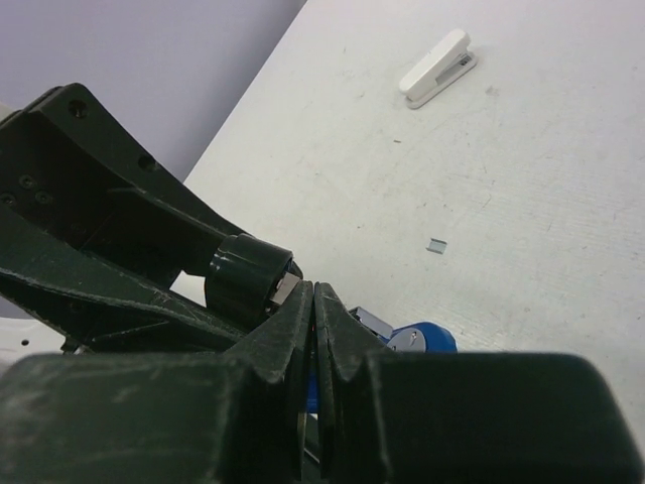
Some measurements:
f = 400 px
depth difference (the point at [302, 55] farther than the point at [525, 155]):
31.3 cm
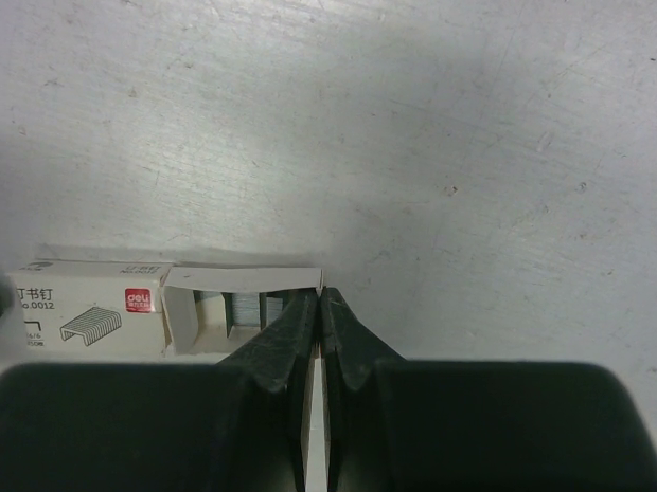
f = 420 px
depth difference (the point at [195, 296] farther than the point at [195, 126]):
2.1 cm
